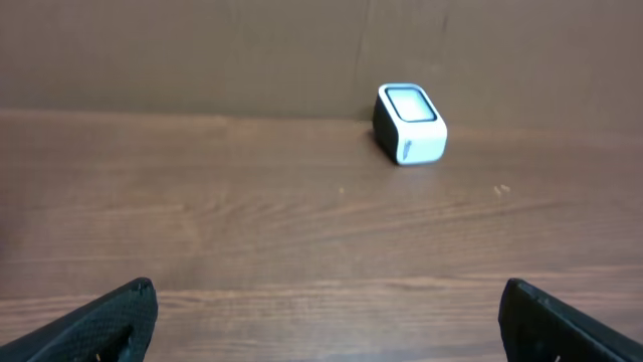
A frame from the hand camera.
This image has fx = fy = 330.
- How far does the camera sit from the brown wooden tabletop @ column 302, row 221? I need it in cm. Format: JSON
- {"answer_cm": 39}
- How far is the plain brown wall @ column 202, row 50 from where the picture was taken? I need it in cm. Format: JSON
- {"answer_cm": 55}
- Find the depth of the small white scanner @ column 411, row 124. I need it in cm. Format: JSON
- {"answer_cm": 50}
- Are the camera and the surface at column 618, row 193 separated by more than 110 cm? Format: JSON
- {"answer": false}
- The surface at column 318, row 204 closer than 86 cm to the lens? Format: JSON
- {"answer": true}
